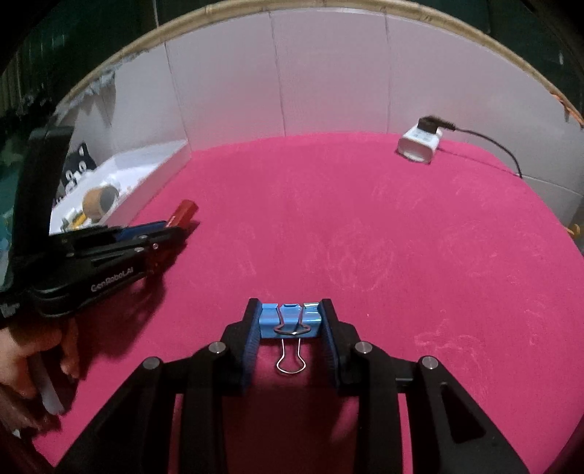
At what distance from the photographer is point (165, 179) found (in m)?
0.301

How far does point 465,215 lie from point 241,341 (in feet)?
0.771

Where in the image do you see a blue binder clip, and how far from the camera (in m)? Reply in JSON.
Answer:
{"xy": [289, 317], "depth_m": 0.107}

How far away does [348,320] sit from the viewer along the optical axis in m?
0.129

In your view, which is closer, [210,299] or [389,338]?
[389,338]

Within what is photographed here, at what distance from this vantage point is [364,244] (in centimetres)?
17.2

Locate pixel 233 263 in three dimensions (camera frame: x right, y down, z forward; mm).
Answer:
(-46, 14, 178)

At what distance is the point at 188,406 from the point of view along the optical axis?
45 millimetres

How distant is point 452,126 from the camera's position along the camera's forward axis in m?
0.248

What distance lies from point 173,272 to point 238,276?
0.063m

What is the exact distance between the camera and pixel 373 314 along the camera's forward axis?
5.07 inches

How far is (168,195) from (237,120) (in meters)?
0.191

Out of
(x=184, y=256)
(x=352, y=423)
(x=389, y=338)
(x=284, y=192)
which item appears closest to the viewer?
(x=352, y=423)

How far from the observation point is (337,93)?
31.3 cm

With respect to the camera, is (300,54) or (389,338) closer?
(389,338)

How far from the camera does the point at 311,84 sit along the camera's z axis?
305 mm

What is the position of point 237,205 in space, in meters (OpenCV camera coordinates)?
(-0.056, -0.044, 0.235)

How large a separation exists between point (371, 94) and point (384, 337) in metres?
0.381
